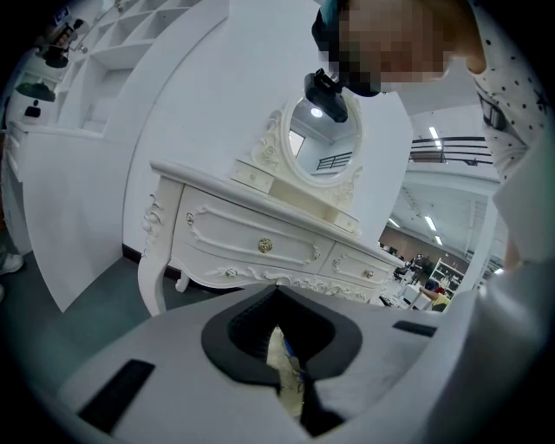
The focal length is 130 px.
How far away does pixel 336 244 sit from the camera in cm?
35.6

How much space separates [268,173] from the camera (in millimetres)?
513

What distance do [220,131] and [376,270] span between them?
927mm

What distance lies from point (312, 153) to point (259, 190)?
407mm

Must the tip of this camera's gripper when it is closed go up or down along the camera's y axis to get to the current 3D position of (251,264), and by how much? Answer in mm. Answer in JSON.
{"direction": "down", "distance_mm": 47}

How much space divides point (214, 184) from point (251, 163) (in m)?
0.314

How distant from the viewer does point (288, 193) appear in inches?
22.87

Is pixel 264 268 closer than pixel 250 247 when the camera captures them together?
No

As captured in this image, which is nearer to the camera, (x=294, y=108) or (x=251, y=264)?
(x=251, y=264)

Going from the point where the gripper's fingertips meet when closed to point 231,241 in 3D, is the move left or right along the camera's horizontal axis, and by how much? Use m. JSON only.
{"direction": "left", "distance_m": 0.098}

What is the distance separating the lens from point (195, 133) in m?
0.529

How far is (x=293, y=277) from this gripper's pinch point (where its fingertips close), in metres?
0.266

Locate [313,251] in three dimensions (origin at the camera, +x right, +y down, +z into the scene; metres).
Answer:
(0.101, 0.077, 0.342)

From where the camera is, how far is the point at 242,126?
1.839ft

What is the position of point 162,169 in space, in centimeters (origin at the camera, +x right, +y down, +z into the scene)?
(-21.7, -10.2, 19.6)

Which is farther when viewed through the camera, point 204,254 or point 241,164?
point 241,164

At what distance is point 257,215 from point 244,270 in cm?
13.7

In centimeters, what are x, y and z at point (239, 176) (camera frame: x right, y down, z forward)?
(-14.2, -18.2, 49.2)

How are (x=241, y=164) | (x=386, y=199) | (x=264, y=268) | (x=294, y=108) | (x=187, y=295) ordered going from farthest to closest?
(x=386, y=199) > (x=187, y=295) > (x=294, y=108) > (x=241, y=164) > (x=264, y=268)

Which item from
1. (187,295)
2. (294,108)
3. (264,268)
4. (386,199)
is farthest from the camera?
(386,199)

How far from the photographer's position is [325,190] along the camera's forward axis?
713 millimetres

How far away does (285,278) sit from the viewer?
0.346m

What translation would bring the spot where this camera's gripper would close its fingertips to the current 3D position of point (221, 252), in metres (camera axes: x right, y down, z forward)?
(-0.123, 0.011, 0.154)

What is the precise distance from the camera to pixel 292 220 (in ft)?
0.934

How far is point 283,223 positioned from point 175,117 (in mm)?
791

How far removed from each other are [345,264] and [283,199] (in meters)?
0.377

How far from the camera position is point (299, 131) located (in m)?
0.625
